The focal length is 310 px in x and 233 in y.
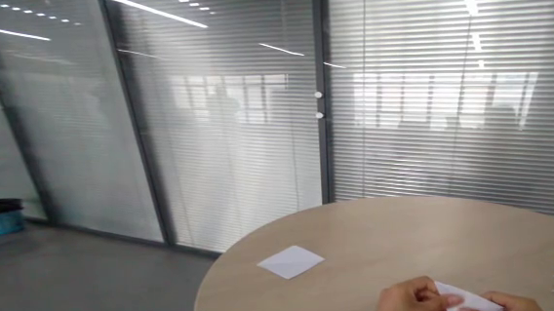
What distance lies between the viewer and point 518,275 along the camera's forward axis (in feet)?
1.311

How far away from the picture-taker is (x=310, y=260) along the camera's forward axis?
0.578m

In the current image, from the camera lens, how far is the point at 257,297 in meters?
0.465

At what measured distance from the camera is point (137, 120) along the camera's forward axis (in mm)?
2111

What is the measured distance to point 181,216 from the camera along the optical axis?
7.747 ft

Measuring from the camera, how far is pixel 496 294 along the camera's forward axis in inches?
11.29

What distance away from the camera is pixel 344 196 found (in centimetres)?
139.2

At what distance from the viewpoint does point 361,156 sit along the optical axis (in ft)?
4.367

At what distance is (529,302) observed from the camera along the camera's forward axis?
10.08 inches
